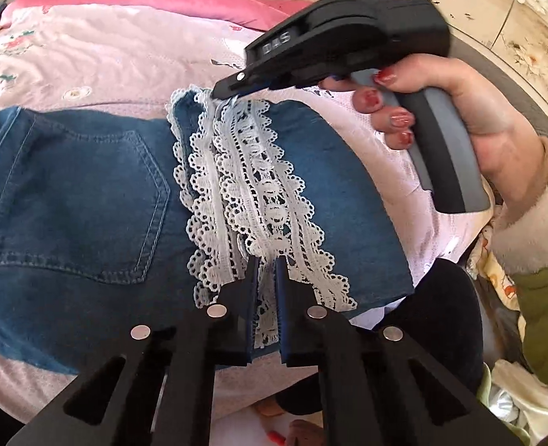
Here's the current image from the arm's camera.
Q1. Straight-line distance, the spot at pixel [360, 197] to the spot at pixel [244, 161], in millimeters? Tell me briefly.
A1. Straight-line distance, the spot at pixel [360, 197] to the spot at pixel [244, 161]: 94 millimeters.

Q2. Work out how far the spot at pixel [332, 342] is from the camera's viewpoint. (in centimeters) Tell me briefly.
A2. The spot at pixel [332, 342] appears at a camera distance of 7 centimeters.

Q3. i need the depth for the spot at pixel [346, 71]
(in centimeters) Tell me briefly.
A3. The distance from the camera to the spot at pixel [346, 71] is 12 centimeters.

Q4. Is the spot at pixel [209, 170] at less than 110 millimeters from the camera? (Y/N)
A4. N

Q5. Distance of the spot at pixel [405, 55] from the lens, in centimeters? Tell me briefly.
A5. The camera is separated from the spot at pixel [405, 55] by 10 centimeters.

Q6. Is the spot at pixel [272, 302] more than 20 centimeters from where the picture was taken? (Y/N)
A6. N

